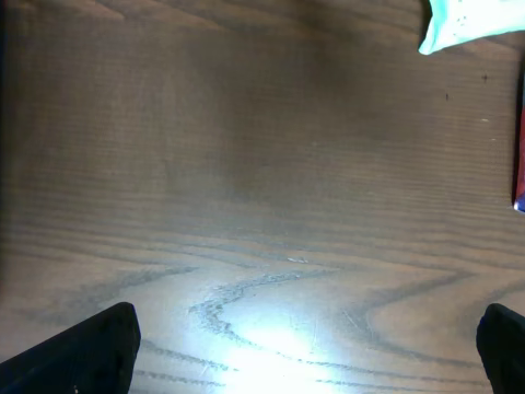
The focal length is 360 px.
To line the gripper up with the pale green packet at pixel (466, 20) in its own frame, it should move 131 millimetres right and 76 millimetres up.
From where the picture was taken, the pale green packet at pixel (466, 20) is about 290 millimetres away.
